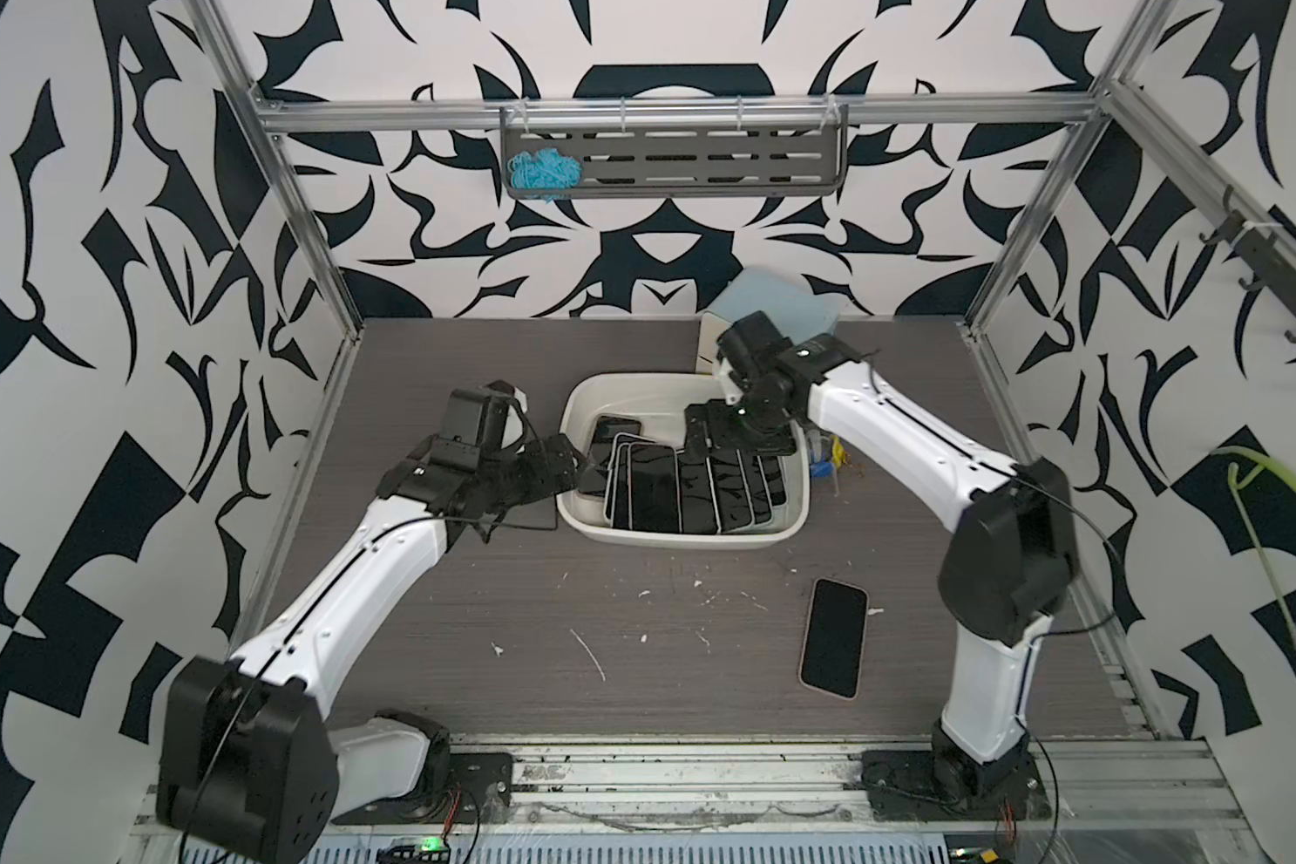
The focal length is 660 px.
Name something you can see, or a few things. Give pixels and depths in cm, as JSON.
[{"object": "phone cream case in basin", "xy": [651, 509], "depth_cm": 93.4}, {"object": "phone pale blue case", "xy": [738, 503], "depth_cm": 95.2}, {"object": "phone dark lying in basin", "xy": [593, 465], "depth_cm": 100.9}, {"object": "blue crumpled cloth", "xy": [546, 173], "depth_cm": 92.2}]
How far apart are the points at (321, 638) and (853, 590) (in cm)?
68.4
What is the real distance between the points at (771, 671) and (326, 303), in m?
0.96
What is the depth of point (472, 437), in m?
0.63
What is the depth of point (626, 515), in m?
0.92
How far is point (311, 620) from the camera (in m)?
0.46
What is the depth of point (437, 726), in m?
0.70
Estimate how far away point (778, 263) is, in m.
1.17
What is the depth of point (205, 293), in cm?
86.4
